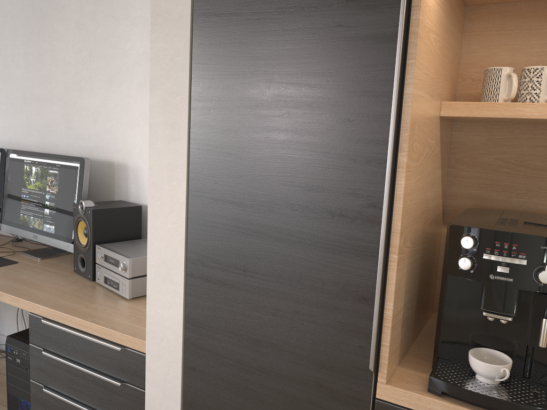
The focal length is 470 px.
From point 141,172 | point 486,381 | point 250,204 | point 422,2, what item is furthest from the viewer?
point 141,172

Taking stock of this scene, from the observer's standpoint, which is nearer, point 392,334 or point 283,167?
point 392,334

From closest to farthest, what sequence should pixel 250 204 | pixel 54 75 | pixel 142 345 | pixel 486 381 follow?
pixel 486 381 → pixel 250 204 → pixel 142 345 → pixel 54 75

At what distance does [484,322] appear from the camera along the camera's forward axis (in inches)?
45.9

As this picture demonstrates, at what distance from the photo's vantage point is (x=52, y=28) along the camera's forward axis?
249 cm

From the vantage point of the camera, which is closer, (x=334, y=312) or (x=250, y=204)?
(x=334, y=312)

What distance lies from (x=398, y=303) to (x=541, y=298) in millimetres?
322

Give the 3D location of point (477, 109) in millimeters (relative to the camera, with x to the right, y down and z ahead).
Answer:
(558, -263, 1298)

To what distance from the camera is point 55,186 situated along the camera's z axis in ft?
7.77

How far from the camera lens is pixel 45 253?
2497 mm

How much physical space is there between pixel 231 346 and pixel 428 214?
27.1 inches

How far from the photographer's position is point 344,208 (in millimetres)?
1158

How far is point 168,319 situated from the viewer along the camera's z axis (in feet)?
4.85

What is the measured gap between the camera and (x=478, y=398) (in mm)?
1057

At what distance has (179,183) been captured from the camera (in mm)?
1401

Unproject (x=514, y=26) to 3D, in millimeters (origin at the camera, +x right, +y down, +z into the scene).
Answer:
(741, -548, 1456)

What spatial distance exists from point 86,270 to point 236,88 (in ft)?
4.24

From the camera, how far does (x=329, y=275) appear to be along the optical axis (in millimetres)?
1197

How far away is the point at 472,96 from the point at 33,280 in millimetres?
1915

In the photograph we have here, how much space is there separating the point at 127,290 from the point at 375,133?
4.09ft

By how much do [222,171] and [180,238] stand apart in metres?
0.26

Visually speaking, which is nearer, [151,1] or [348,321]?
[348,321]

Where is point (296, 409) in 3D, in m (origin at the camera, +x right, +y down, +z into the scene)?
(0.06, 0.56, 1.28)
